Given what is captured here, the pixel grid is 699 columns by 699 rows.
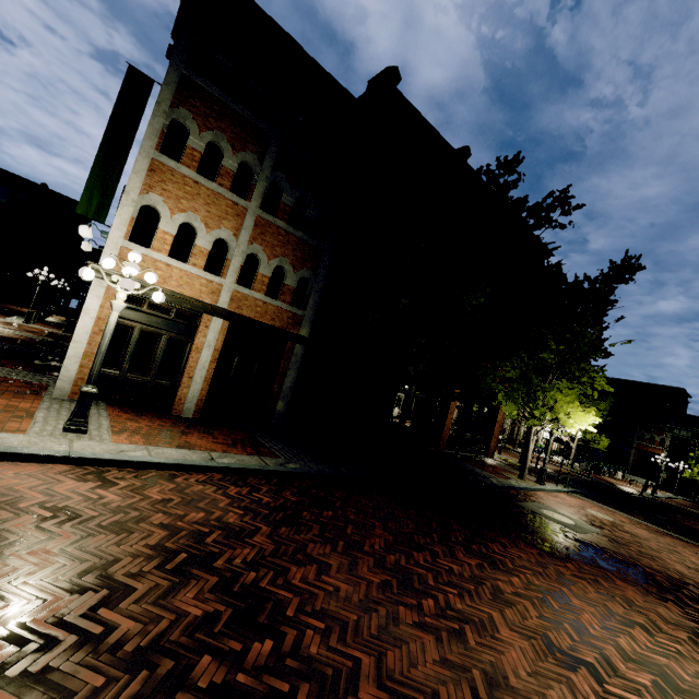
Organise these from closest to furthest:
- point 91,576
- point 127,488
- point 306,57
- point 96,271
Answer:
point 91,576 < point 127,488 < point 96,271 < point 306,57

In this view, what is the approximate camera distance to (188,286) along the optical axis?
397 inches

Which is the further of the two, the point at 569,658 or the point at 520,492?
the point at 520,492

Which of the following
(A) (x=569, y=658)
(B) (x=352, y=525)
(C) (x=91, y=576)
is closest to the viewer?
(C) (x=91, y=576)

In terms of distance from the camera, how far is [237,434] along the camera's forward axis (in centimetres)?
1014

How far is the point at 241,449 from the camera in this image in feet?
28.9

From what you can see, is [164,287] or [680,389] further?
[680,389]

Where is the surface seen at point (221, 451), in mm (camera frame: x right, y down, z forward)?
(-2989, 2379, 8141)

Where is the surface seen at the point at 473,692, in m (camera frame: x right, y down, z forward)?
(1.22, 3.39, 3.45)

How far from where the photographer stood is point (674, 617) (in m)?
6.59

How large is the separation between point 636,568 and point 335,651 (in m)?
9.55

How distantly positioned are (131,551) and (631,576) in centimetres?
1050

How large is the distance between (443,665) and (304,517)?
3.16 m

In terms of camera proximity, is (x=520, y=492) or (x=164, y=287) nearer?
(x=164, y=287)

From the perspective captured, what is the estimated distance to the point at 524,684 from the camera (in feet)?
12.3

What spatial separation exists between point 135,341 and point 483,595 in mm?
9817

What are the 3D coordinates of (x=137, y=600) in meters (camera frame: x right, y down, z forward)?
(-2.05, 2.42, 3.38)

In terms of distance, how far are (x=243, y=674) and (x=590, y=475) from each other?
117ft

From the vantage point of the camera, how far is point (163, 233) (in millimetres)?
9570

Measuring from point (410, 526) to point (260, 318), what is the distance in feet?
25.0

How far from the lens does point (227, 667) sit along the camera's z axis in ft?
9.69

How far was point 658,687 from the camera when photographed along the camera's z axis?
4375mm

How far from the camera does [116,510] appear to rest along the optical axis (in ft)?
15.6
